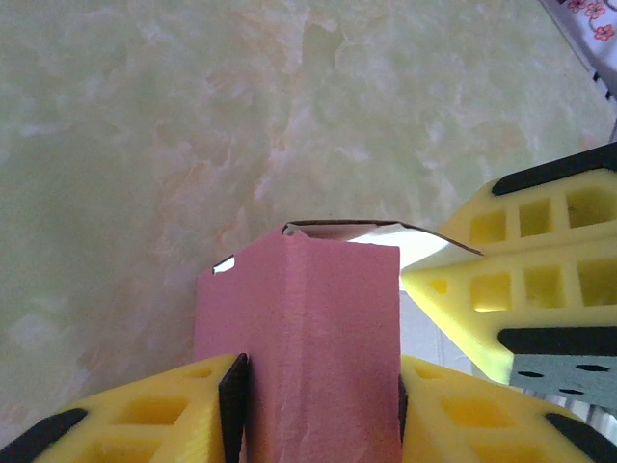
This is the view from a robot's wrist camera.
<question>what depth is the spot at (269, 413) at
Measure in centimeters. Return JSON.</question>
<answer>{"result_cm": 7.1}</answer>
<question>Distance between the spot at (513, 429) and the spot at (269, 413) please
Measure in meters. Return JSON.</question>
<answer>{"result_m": 0.041}</answer>
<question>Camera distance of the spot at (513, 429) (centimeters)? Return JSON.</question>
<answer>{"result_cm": 5.8}</answer>
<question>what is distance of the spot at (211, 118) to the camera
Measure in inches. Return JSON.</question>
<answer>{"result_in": 8.2}</answer>
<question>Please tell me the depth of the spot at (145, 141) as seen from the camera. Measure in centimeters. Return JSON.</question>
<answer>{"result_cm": 19.0}</answer>
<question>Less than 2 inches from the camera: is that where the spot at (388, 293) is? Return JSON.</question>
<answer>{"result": false}</answer>
